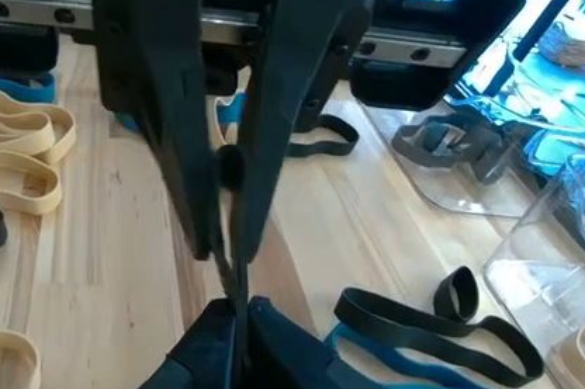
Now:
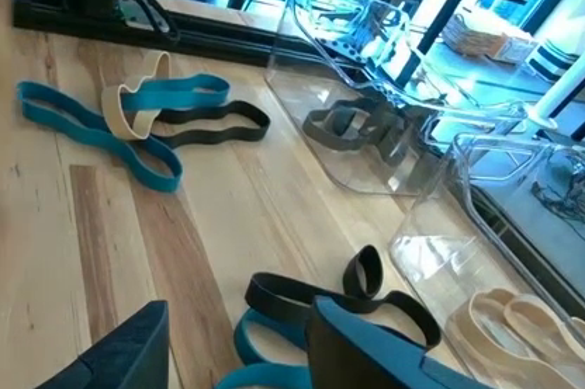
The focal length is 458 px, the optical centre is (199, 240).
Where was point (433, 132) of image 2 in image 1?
[537, 151]
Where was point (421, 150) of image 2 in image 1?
[521, 170]
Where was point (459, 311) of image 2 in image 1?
[564, 342]
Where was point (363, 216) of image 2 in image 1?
[455, 236]
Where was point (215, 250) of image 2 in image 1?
[303, 263]
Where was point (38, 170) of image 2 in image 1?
[136, 177]
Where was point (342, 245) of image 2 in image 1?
[433, 264]
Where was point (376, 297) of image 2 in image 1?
[471, 321]
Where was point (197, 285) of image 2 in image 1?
[286, 296]
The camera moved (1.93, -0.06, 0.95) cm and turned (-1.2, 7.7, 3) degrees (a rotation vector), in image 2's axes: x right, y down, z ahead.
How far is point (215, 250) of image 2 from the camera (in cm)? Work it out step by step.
Same point in image 1: (303, 263)
Lens distortion: small
With the camera's turn undone = (303, 263) rotated by (1.2, -7.7, -3) degrees = (241, 249)
Disparity in x = 241 - 215 = 26 px
Pixels from centre = 241 - 199 = 42 px
Depth = (focal length · move right - pixels from centre · move ahead) / disparity = (458 · 1.93 - 42 · 0.95) / 26 = (883.94 - 39.9) / 26 = 844.04 / 26 = 32.5 cm
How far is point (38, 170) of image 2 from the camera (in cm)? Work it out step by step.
Same point in image 1: (136, 177)
Lens distortion: small
With the camera's turn undone = (136, 177) rotated by (1.2, -7.7, -3) degrees = (68, 170)
Disparity in x = 68 - 38 = 30 px
Pixels from centre = 68 - 199 = -131 px
Depth = (focal length · move right - pixels from centre · move ahead) / disparity = (458 · 1.93 - (-131) · 0.95) / 30 = (883.94 - (-124.45)) / 30 = 1008.39 / 30 = 33.6 cm
